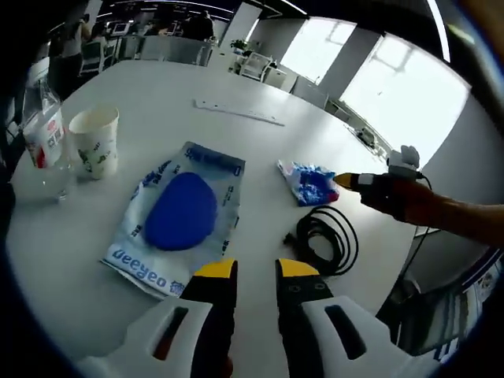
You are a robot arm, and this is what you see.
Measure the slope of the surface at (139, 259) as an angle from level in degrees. 39
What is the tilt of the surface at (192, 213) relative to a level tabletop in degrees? 2
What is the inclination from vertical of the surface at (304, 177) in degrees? 38
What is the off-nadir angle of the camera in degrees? 47
